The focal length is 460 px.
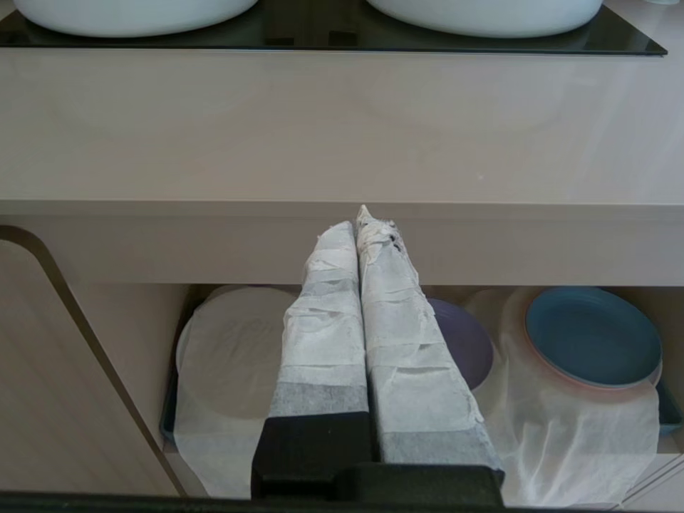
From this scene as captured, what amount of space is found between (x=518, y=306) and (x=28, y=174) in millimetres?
717

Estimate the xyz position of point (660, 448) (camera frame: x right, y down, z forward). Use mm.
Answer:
(481, 291, 710)

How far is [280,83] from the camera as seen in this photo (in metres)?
0.453

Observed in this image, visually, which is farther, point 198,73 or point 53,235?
point 198,73

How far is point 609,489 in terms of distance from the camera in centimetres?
74.0

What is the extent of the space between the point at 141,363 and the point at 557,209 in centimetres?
50.2

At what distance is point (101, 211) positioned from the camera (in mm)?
326

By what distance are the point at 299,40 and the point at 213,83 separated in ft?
0.444

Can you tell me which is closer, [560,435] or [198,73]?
[198,73]

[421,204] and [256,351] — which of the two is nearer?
[421,204]

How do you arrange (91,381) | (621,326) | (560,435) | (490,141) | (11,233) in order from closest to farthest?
(11,233), (490,141), (91,381), (560,435), (621,326)

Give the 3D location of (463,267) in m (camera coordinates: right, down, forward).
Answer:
(0.101, 0.009, 0.391)

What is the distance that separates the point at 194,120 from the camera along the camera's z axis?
39.9 centimetres

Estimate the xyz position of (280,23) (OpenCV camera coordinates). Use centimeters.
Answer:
(-7.7, -28.9, 56.2)

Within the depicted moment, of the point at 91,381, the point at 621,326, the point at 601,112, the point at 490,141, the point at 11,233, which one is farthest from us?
the point at 621,326

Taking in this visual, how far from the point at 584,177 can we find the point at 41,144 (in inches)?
17.19

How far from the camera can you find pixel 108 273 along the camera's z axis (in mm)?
380

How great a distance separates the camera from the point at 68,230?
33.9 cm

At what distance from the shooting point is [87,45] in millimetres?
495

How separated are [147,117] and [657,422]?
79.0cm

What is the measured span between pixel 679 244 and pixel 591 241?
0.244 feet

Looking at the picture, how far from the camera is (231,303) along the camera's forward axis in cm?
77.3

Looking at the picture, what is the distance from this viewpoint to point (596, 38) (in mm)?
558
